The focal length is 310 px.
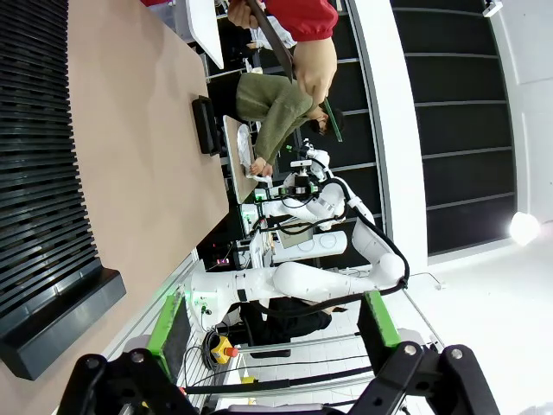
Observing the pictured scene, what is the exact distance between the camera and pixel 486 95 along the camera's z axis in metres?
4.461

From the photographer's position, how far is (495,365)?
8.289 ft

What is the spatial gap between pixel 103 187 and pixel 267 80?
1923mm

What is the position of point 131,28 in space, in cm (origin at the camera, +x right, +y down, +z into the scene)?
(-28.2, -35.8, 49.2)

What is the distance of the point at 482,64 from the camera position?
170.15 inches

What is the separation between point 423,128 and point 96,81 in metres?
5.256

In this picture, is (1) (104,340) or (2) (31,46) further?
(1) (104,340)

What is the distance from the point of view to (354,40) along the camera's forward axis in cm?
443.4

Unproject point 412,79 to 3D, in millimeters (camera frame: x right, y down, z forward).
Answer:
(2248, -2193, 4507)

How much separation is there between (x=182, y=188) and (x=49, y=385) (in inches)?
21.61

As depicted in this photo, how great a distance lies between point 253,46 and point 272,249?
6.740 feet

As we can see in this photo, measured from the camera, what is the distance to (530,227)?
234.8cm

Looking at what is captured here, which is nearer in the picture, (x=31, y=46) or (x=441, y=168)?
(x=31, y=46)

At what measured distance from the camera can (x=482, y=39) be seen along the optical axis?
4.195m

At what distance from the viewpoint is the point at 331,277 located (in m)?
0.973

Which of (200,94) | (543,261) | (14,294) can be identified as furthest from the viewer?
(543,261)

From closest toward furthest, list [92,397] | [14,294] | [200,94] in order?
[92,397]
[14,294]
[200,94]

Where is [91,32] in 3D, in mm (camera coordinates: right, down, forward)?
(-278, -270, 356)

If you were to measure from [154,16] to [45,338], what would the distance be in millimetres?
703

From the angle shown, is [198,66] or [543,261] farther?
[543,261]

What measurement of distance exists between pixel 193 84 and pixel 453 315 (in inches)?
165.65

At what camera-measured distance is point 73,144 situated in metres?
0.303

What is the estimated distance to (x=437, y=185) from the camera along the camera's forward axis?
4926 millimetres
